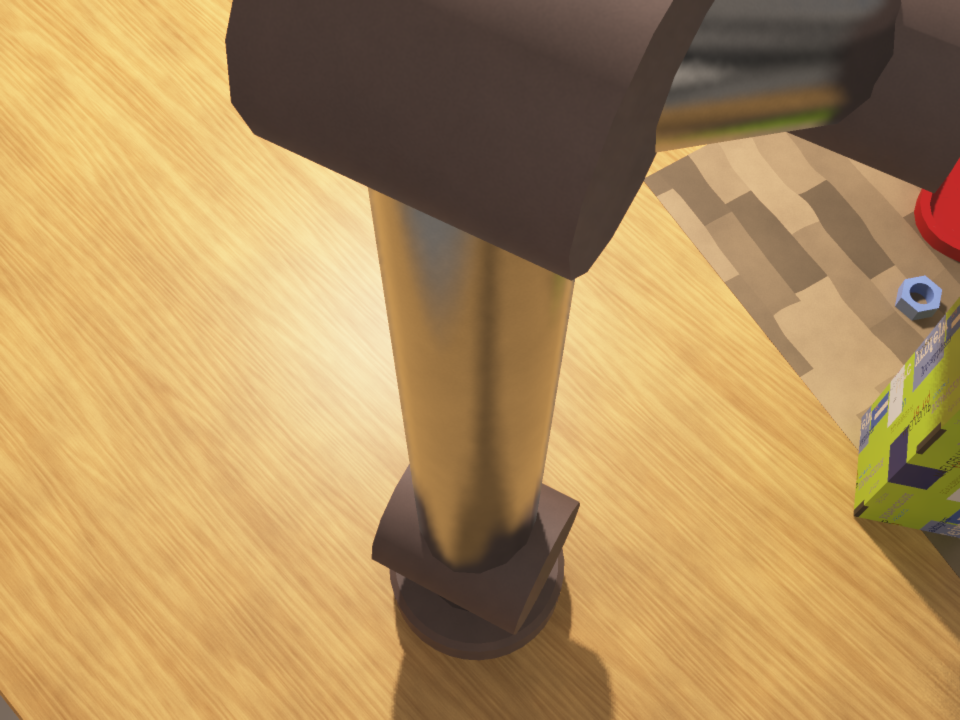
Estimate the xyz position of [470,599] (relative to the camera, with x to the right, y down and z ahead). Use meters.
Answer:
(-0.005, 0.125, 0.605)

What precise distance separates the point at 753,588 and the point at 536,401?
1.202ft

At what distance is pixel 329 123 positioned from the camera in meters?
0.255

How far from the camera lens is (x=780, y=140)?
86.0 centimetres

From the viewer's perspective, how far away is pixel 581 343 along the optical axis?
79.0cm

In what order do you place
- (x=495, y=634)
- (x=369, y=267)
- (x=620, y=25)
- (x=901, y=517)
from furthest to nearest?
1. (x=369, y=267)
2. (x=901, y=517)
3. (x=495, y=634)
4. (x=620, y=25)

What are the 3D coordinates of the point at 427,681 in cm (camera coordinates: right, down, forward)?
(-3.2, 19.3, 69.5)

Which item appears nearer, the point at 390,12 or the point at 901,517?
the point at 390,12

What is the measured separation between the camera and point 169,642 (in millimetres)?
704

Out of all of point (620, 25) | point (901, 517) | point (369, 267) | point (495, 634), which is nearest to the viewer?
point (620, 25)

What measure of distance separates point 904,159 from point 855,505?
1.422 ft

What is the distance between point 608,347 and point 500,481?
33.5 centimetres

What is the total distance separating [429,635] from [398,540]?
9.6cm

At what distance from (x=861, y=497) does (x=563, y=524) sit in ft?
0.770

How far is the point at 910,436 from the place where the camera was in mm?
649

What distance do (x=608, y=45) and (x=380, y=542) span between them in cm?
42.3

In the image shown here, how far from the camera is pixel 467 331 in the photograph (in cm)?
34.1

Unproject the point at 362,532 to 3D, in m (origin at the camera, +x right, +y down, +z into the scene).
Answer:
(-0.075, 0.110, 0.734)

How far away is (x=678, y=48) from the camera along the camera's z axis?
260 mm

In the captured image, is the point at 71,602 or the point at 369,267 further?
the point at 369,267

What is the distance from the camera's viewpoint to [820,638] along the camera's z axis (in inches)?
27.82

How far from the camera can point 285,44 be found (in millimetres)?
247
